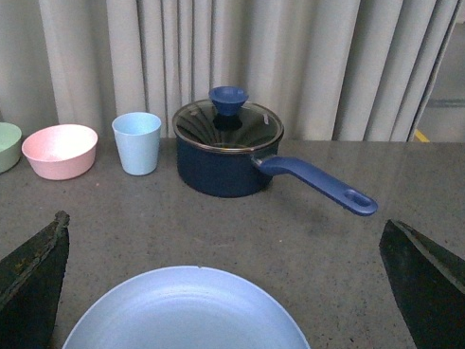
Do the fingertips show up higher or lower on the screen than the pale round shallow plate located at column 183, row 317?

higher

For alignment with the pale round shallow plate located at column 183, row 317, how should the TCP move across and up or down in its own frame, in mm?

left by 16 millimeters, down by 270 millimeters

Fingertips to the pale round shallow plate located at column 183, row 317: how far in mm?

317 millimeters

